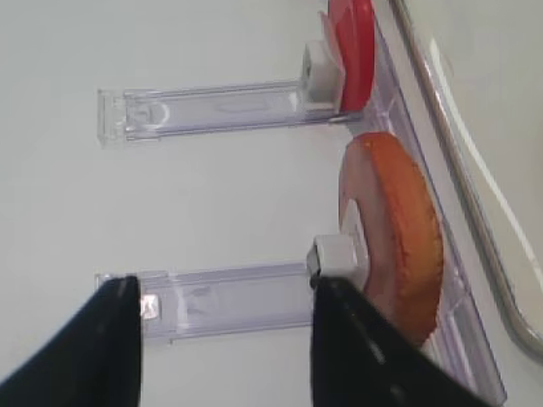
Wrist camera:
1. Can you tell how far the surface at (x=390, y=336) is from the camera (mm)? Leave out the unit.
96
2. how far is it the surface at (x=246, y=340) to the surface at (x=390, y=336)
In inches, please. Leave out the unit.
9.2
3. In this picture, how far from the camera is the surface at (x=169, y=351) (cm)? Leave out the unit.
31.9
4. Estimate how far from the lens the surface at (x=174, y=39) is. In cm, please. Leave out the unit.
42.9
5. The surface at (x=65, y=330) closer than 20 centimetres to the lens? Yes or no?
Yes
